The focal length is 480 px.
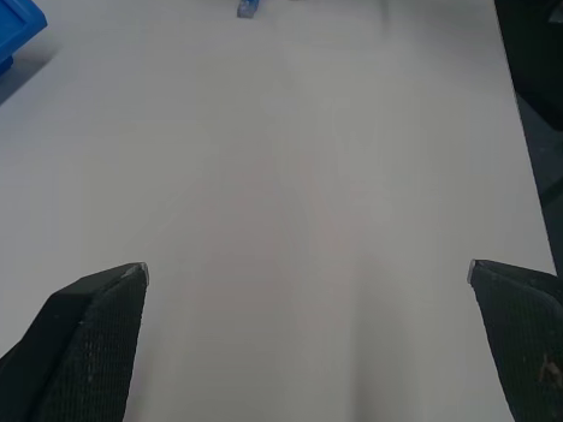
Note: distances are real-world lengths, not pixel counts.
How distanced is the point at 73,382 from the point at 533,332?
0.235 feet

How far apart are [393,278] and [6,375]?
153 millimetres

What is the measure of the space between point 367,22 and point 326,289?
0.709 ft

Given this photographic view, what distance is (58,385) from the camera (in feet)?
0.197

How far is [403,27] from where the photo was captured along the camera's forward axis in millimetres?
327

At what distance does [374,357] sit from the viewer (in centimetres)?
16.4

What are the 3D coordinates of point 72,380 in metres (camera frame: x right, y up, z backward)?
(-0.029, -0.023, -0.064)

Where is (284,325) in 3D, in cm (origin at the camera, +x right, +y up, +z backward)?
(0.1, -4.2, -17.3)

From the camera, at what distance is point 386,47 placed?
0.310 metres

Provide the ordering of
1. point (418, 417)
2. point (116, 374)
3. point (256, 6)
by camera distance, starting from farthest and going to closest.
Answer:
point (256, 6) > point (418, 417) > point (116, 374)

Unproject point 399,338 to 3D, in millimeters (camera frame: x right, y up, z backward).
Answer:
(43, -46, -170)

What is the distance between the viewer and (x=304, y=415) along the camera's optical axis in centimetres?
15.1

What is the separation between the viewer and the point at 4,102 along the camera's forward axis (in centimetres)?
25.6

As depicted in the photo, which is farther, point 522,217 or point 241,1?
point 241,1

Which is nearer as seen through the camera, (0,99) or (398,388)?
(398,388)

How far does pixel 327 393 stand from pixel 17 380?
116mm

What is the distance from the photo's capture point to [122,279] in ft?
0.288

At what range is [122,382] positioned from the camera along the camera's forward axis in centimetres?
8.3

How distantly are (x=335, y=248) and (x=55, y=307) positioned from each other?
0.460 feet

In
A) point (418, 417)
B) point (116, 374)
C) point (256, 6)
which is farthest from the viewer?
point (256, 6)

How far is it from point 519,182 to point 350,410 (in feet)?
0.485

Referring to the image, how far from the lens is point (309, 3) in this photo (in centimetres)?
33.7
